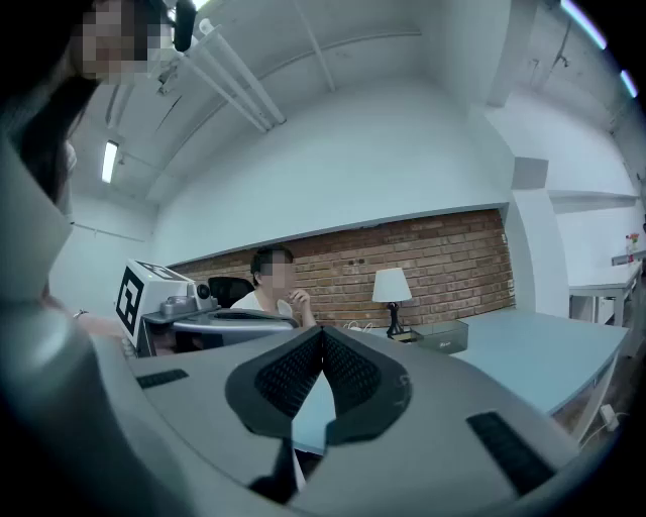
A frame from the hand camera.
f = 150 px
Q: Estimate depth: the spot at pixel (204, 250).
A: 146.9 cm.
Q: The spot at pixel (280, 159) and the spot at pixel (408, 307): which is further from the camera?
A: The spot at pixel (280, 159).
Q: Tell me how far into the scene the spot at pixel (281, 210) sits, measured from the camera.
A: 114.4 cm.
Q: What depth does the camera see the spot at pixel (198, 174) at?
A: 194.2 cm.
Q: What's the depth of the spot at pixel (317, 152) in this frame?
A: 111.7 cm.
